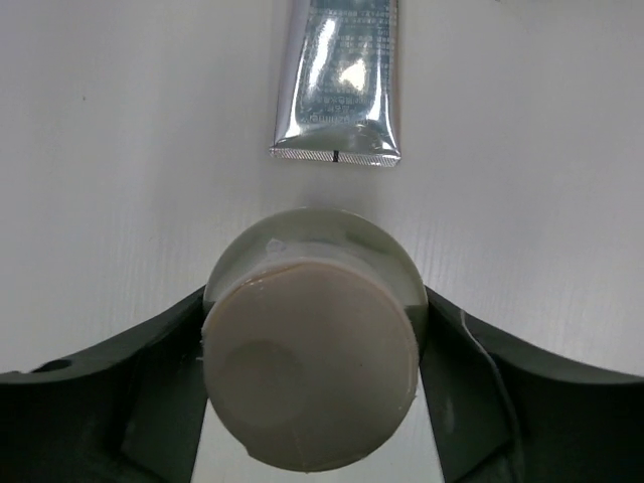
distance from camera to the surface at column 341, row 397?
9.2cm
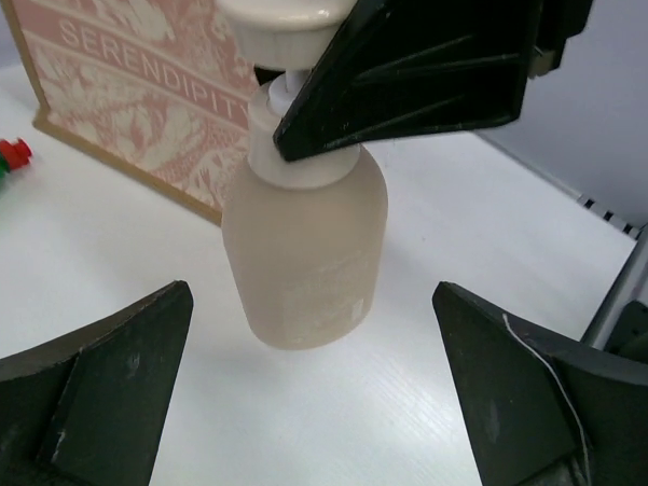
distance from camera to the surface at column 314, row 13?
12.5cm
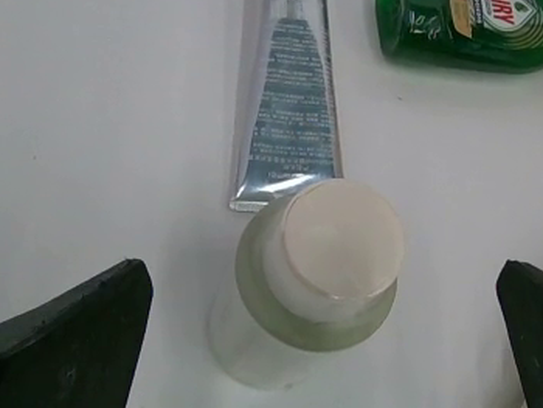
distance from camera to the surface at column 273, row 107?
39.2cm
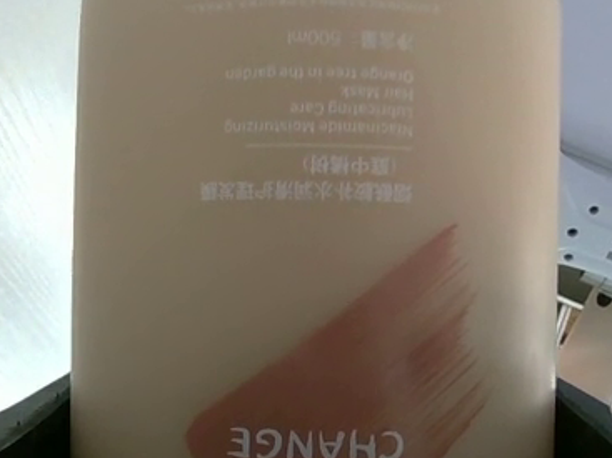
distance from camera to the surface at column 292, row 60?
9.0cm
